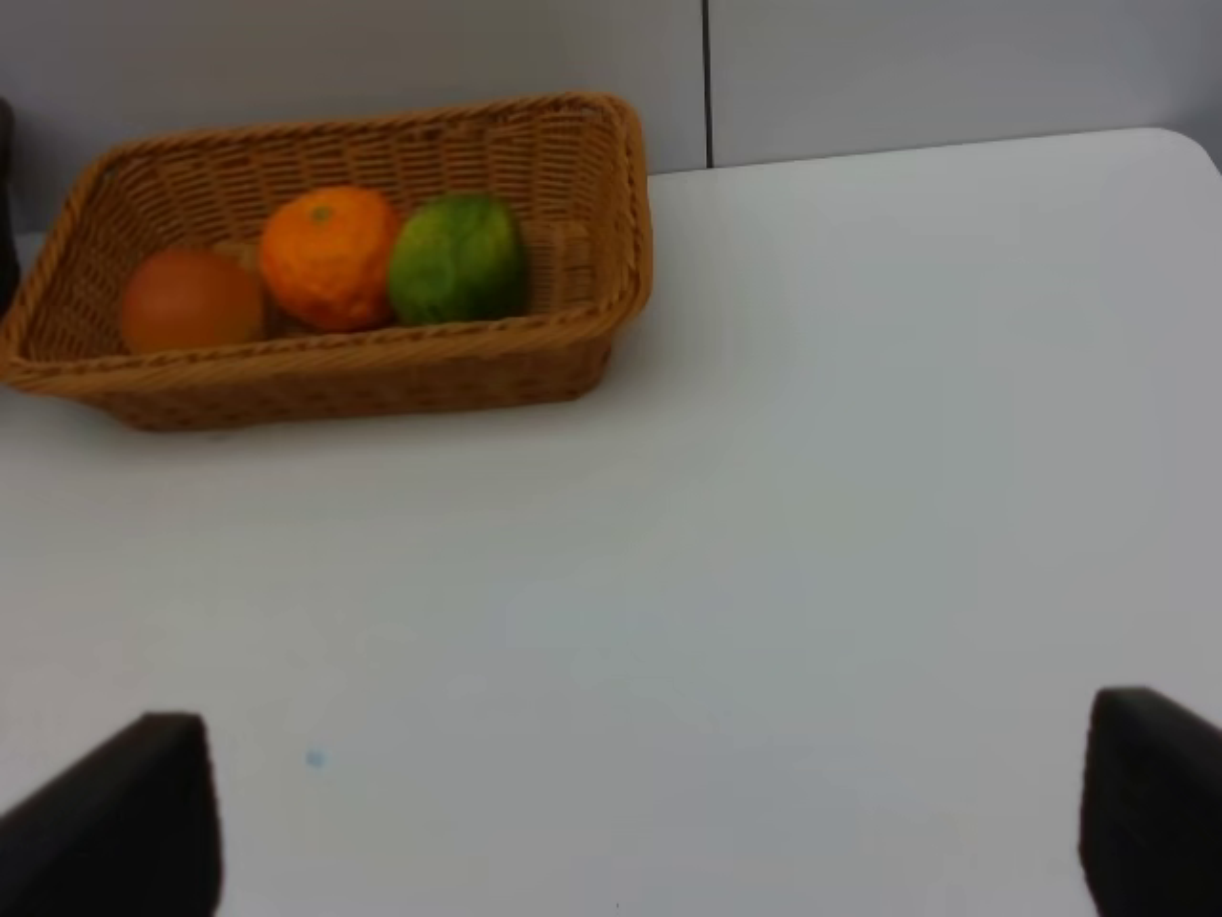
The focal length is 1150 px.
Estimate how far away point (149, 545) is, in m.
0.514
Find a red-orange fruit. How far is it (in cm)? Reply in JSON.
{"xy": [188, 302], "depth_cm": 52.5}
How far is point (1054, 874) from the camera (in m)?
0.371
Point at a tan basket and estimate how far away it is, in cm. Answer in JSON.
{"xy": [346, 381], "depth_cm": 51.2}
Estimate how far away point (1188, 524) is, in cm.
45.8
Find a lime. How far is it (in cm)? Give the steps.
Pixel: (461, 258)
Edge pixels: (392, 259), (527, 259)
Size in the image = 527 − 392 = 135 px
True size ≈ 6.3 cm
Distance = focal length × true size ÷ size in the image = 1150 × 6.3 ÷ 135 = 53.7 cm
